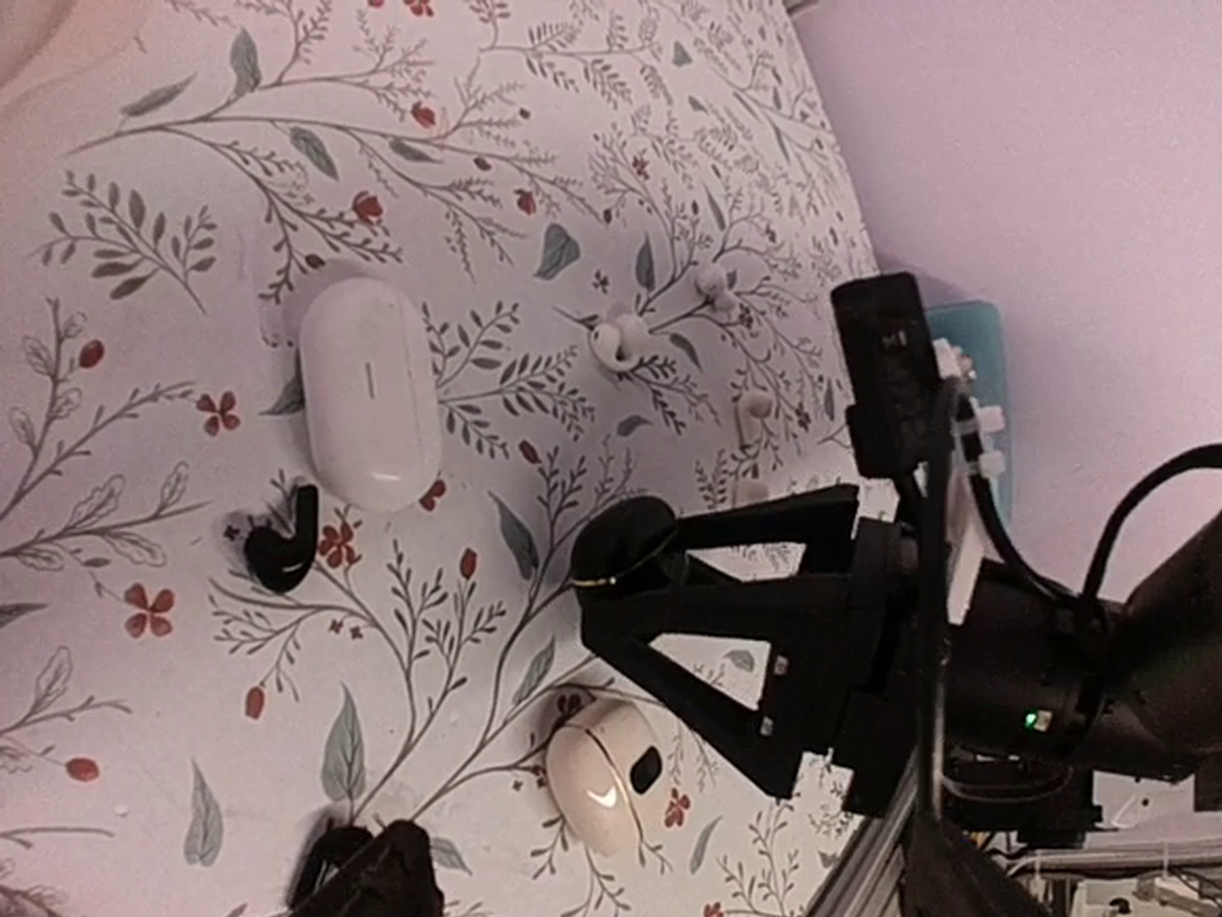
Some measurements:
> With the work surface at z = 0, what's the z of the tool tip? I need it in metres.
0.122 meters
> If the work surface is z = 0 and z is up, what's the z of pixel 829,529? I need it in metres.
0.084 meters
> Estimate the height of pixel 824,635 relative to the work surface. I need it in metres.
0.106 meters
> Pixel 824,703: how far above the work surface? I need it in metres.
0.102 meters
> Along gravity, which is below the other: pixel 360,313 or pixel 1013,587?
pixel 360,313
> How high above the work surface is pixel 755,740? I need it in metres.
0.077 meters
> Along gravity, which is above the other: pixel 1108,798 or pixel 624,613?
pixel 1108,798
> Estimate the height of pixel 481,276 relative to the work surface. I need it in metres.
0.000 meters
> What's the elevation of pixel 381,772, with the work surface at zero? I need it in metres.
0.000 meters
